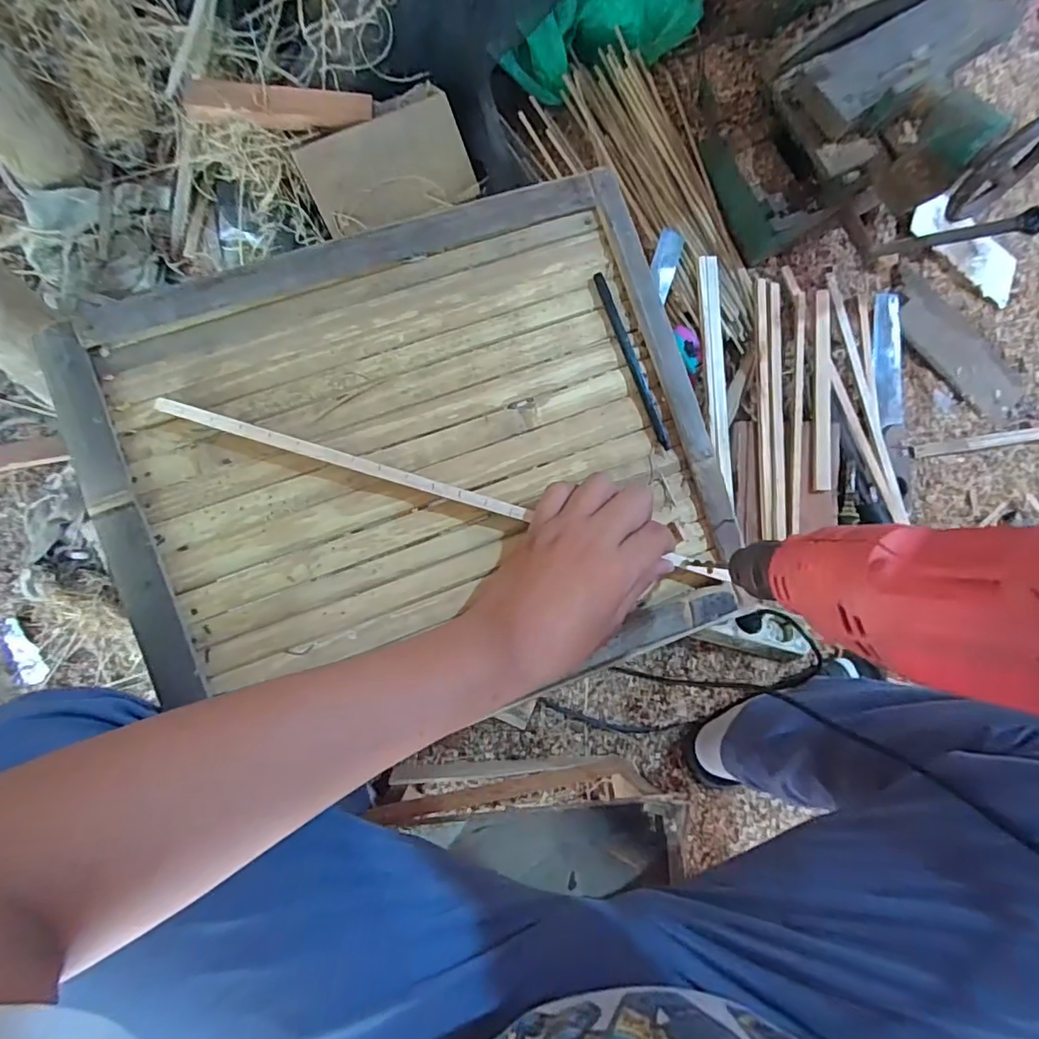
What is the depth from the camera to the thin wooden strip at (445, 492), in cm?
36.9
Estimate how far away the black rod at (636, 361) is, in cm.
41.8
